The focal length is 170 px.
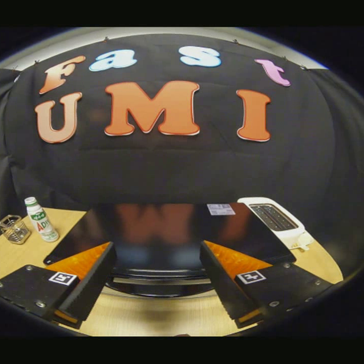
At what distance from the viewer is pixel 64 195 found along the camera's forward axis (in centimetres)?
76.6

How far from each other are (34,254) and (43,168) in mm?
603

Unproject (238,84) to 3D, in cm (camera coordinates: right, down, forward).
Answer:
(26.6, -48.7, 57.2)

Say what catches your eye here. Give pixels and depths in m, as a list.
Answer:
- toaster oven (159,227): 0.293 m
- bottle (40,220): 0.371 m
- white toaster (276,220): 0.437 m

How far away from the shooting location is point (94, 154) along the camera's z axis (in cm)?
68.6

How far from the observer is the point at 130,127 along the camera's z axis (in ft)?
2.124

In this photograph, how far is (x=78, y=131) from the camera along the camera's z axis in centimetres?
63.1

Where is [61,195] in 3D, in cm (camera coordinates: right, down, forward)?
(-68.8, 7.9, 76.6)

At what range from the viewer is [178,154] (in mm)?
705

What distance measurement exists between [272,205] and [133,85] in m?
0.761

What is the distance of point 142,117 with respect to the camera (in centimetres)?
63.3

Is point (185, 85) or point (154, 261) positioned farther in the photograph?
point (185, 85)

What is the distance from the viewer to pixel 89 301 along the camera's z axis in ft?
0.208

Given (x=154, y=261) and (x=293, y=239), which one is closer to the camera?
(x=154, y=261)

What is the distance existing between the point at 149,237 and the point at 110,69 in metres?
0.772

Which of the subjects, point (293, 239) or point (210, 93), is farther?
point (210, 93)

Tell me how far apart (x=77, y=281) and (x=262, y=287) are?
109 millimetres

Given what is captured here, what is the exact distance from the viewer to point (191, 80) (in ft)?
1.876
